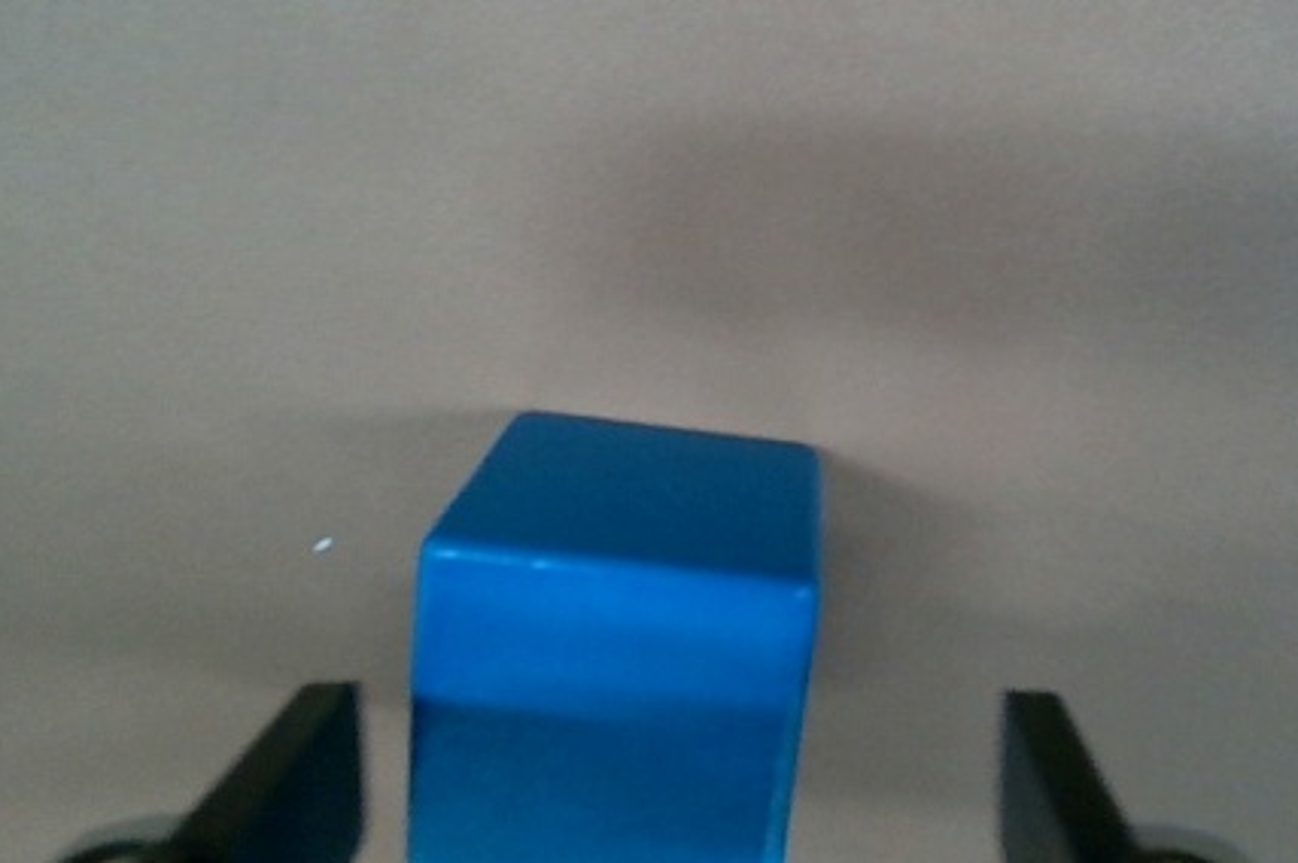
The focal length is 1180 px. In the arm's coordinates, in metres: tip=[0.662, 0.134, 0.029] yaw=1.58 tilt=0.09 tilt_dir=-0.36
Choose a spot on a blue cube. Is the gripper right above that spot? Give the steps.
Blue cube: pixel (609, 660)
Going straight down, the gripper lands at: (693, 727)
Error right in the picture ≈ -0.008 m
Error up in the picture ≈ 0.021 m
Picture right, in the arm's axes = (cos(yaw), sin(yaw)) = (cos(1.58), sin(1.58)) = (-0.009, 1.000)
Picture up, in the arm's axes = (-sin(yaw), cos(yaw)) = (-1.000, -0.009)
Move = error right · picture right + error up · picture up = -0.008 · (-0.009, 1.000) + 0.021 · (-1.000, -0.009) = (-0.021, -0.008) m
New position = tip + move = (0.662, 0.134) + (-0.021, -0.008) = (0.641, 0.126) m
Length of the move = √((-0.021)² + (-0.008)²) = 0.022 m
Lined up (within 0.02 m)? 0.022 ≥ 0.02, so no
